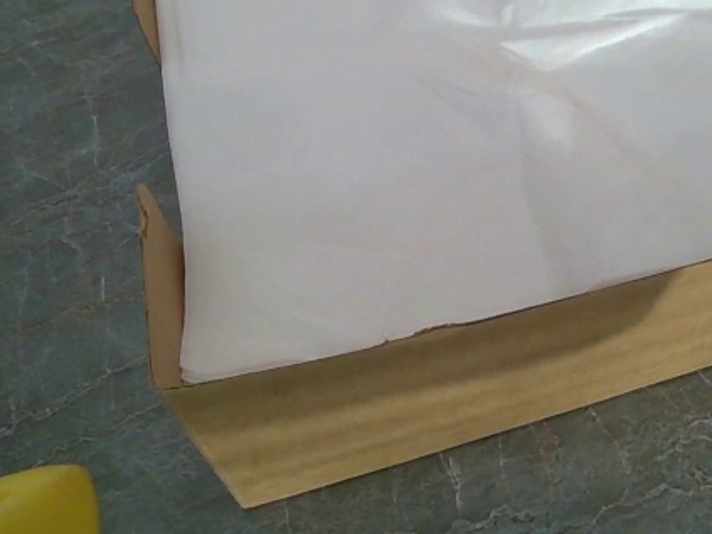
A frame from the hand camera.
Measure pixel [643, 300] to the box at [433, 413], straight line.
The segment joining pixel [643, 300] and the box at [433, 413] has a length of 2.0 in.
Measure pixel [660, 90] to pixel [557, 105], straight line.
The segment joining pixel [660, 90] and pixel [557, 105] has a length of 1.2 in.
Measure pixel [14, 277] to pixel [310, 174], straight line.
The segment joining pixel [14, 277] and pixel [310, 174] has a length of 4.6 in.
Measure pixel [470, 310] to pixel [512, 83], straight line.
The segment joining pixel [470, 310] and pixel [512, 83] has a length of 3.1 in.
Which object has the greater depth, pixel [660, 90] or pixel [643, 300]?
Seen from the camera, of pixel [660, 90] and pixel [643, 300] the further one is pixel [660, 90].
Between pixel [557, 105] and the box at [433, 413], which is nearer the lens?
Comparing how far the box at [433, 413] and pixel [557, 105] are from the camera, the nearer is the box at [433, 413].
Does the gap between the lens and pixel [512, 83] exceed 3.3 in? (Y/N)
Y
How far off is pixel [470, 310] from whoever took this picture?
The distance from the camera to pixel [470, 310] is 5.4 in.
